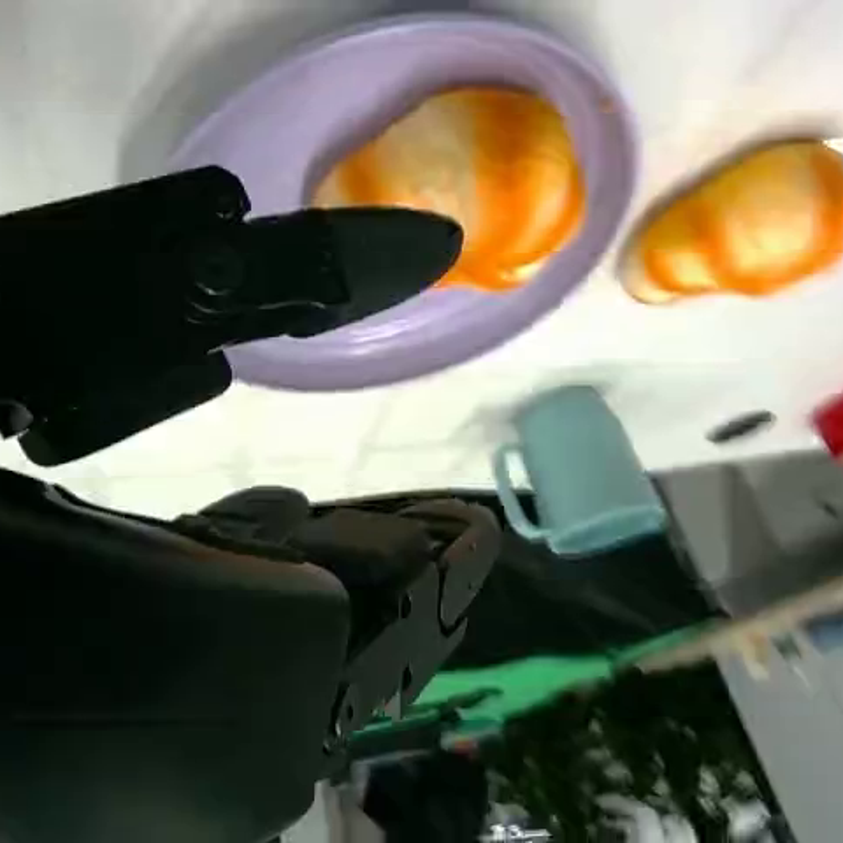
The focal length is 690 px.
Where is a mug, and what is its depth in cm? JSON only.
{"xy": [596, 496], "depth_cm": 42.6}
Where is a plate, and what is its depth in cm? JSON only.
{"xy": [331, 97], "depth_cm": 22.3}
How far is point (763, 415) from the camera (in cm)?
60.2
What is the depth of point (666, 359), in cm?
46.1
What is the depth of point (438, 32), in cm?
19.8
